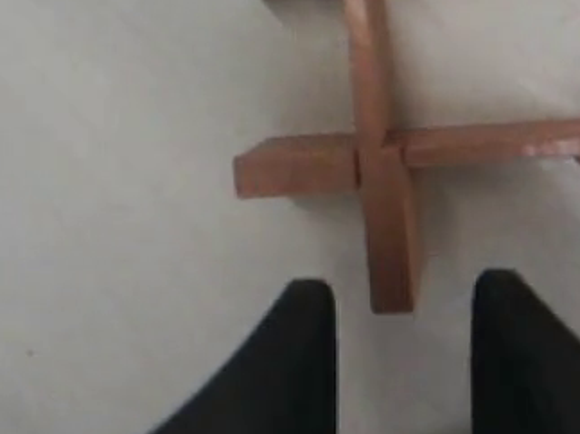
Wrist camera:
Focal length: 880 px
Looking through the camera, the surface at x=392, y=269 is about 5.0 inches away.
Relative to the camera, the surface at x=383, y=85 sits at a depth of 5.2 inches.
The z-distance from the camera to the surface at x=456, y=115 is 5.7 inches.
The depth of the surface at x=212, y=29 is 5.9 inches.
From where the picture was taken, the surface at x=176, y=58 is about 6.0 inches away.
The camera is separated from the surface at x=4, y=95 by 6.2 inches.
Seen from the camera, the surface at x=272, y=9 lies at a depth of 5.8 inches.
